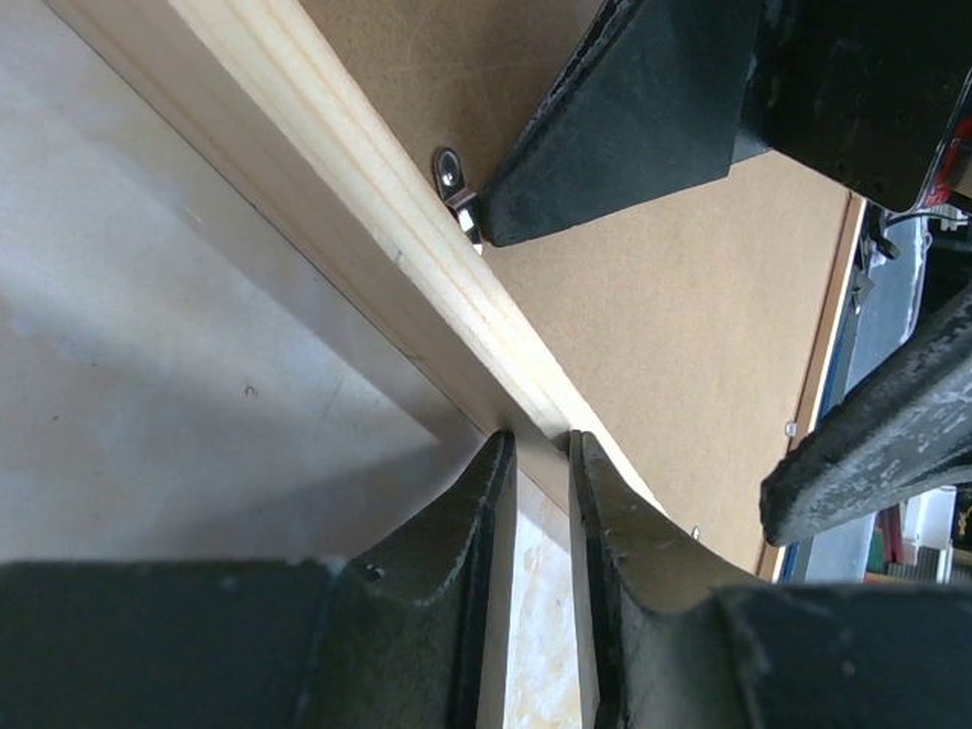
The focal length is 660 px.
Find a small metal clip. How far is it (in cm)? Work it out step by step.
Position in the image: (447, 167)
Opposite edges: (436, 149), (480, 240)
Size in pixels = √((480 - 436)² + (240 - 149)²) = 101 px
Physical size ≈ 2.0 cm
Distance = focal length × physical size / size in pixels = 660 × 2.0 / 101 = 13.1 cm
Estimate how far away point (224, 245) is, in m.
0.096
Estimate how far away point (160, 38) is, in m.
0.076
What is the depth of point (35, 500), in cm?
8.0
